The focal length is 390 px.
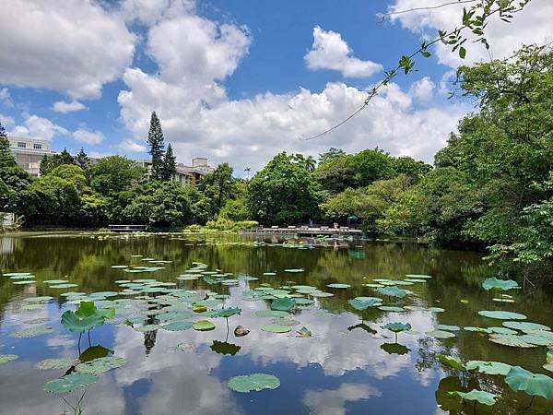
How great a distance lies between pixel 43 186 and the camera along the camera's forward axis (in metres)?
32.2

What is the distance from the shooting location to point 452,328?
18.2 feet

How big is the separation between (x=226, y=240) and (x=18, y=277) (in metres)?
17.3

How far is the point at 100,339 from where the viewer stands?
5.11 metres

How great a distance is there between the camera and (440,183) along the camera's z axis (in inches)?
804

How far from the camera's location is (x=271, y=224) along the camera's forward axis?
125ft

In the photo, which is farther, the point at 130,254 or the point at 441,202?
the point at 441,202

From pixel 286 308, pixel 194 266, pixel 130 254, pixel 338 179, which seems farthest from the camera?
pixel 338 179

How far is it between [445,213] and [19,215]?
3093 cm

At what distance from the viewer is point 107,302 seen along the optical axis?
6801 millimetres

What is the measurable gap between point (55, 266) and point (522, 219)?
12980mm

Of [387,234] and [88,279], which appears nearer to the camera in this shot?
[88,279]

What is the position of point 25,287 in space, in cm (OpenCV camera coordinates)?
(-538, 171, 834)

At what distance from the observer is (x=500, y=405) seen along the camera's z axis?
3.46m

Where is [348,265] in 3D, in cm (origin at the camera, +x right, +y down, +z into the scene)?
(251, 200, 1354)

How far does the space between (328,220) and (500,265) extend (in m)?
27.3

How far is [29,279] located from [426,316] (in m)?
8.77

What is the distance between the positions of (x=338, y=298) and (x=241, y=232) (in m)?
26.0

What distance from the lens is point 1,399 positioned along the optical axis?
11.3 ft

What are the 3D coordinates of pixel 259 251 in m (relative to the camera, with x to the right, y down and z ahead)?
(-0.80, 2.06, 18.30)

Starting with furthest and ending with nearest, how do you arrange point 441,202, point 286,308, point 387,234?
point 387,234 > point 441,202 > point 286,308

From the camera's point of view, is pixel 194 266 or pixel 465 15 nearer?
pixel 465 15

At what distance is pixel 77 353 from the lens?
4574mm
